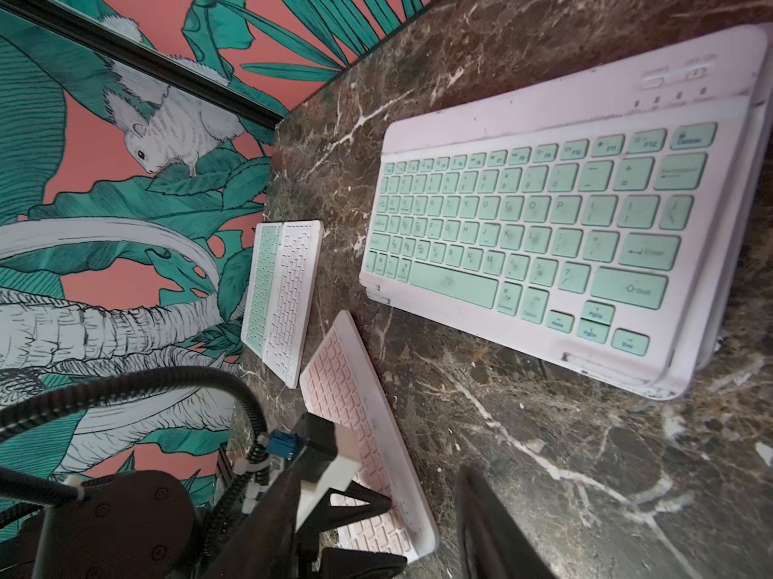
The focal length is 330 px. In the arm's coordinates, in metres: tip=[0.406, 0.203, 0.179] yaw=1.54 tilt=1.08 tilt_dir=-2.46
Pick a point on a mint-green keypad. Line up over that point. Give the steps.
Mint-green keypad: at (602, 240)
Spot straight below the gripper: (588, 438)
Gap right in the image ~ 0.036 m
Gap up in the image ~ 0.093 m
Image right, in the arm's axes = (cos(yaw), sin(yaw)) = (cos(1.54), sin(1.54)) = (0.031, 1.000)
Image up, in the arm's axes = (-sin(yaw), cos(yaw)) = (-1.000, 0.031)
Move = gap right * image right + gap up * image up = 0.036 * (0.031, 1.000) + 0.093 * (-1.000, 0.031) = (-0.092, 0.039) m
New position = tip + move = (0.406, 0.203) + (-0.092, 0.039) = (0.314, 0.242) m
Length of the move = sqrt((-0.092)**2 + 0.039**2) = 0.100 m
Lined up already (within 0.02 m)? 0.100 >= 0.02, so no
